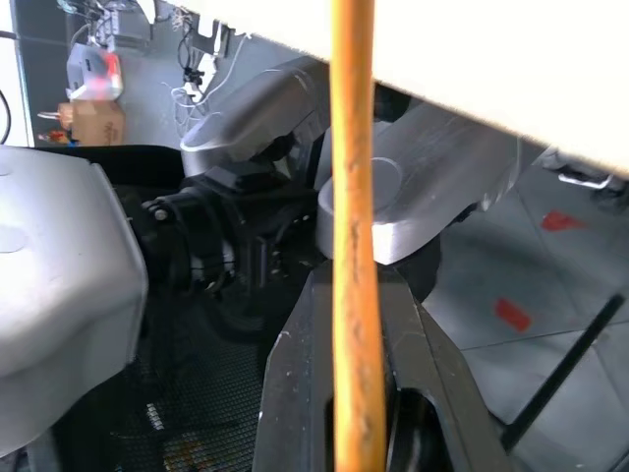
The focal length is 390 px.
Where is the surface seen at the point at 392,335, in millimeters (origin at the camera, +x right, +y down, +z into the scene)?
(15, 18, 68)

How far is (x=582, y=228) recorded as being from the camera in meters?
0.81

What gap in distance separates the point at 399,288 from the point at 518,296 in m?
0.94

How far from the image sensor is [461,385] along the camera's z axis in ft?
0.20

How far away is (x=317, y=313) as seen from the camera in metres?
0.07

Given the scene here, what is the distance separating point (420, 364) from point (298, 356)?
2.0 cm

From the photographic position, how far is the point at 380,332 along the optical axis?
6.3cm

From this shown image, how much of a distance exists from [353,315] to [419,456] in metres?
0.03

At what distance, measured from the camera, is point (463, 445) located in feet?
0.18

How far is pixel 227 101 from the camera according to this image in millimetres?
415

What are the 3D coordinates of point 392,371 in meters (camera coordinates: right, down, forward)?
(0.013, 0.022, 0.063)

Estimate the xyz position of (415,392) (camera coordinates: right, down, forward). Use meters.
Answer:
(0.017, 0.025, 0.061)

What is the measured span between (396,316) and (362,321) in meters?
0.01

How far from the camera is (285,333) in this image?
0.07m

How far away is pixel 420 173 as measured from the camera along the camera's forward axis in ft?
0.91

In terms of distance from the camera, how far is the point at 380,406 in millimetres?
58

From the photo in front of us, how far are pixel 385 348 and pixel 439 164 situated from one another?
0.791 ft

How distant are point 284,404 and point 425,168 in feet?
0.81
